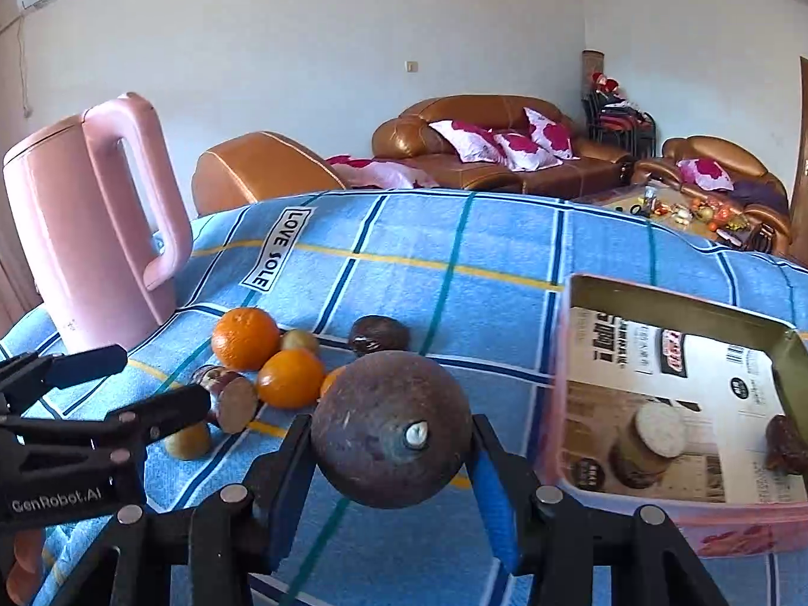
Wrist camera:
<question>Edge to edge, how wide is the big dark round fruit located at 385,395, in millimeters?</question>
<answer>Approximately 43 millimeters.</answer>
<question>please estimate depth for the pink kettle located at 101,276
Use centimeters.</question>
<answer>Approximately 23.4 centimeters.</answer>
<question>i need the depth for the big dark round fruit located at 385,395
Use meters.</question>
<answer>Approximately 0.096 meters.</answer>
